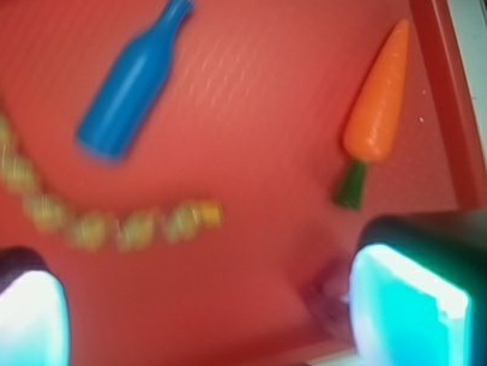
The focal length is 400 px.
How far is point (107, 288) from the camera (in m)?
0.261
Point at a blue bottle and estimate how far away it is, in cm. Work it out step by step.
Location: (134, 81)
Endpoints: (116, 61), (162, 87)
Size in pixels = √((162 - 116)² + (87 - 61)²) = 53 px
Actual size ≈ 3.1 cm
Distance from the camera = focal length · actual size / size in pixels = 400 · 3.1 / 53 = 23.4 cm
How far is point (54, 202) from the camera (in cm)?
25.3
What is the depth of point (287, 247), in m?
0.264
